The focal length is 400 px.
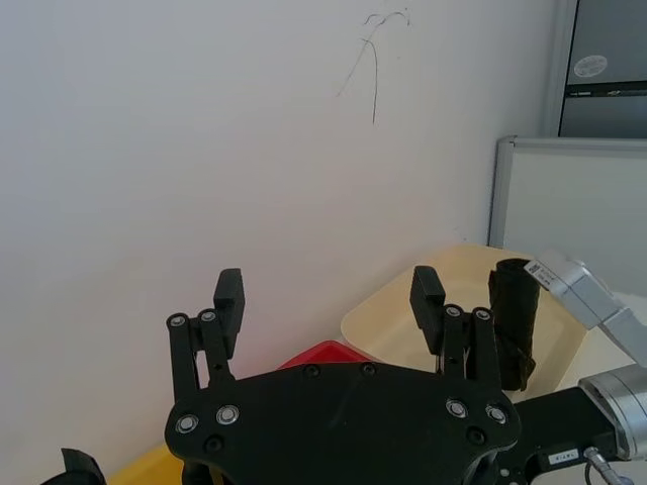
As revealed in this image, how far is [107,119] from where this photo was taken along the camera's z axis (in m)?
0.31

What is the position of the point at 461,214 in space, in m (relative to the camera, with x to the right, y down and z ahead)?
(0.285, -0.060, 0.814)

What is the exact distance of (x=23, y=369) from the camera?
12.05 inches

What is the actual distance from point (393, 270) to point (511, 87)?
46.1 cm

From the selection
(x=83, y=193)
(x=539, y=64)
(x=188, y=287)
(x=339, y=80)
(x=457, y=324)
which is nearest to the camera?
(x=457, y=324)

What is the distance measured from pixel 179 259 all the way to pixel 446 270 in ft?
1.70

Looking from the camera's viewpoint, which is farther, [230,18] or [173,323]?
[230,18]

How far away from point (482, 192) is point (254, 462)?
0.85 metres

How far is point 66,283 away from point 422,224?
56.0cm

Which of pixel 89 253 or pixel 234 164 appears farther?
pixel 234 164

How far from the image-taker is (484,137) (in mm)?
786

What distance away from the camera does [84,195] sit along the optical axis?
316 mm

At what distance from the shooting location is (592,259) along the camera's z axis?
31.28 inches

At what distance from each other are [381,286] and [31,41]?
1.792 ft

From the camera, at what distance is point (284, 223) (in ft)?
1.59

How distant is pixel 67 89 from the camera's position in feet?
0.95

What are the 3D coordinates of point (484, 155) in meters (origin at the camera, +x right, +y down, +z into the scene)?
(0.331, -0.182, 0.808)

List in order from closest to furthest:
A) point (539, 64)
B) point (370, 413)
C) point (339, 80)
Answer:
point (370, 413), point (339, 80), point (539, 64)

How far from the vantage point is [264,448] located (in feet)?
0.35

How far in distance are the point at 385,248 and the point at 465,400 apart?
543mm

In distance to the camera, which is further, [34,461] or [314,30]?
[314,30]

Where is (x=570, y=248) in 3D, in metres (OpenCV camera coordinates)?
(0.514, 0.008, 0.817)

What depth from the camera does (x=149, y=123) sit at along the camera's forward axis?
13.29 inches
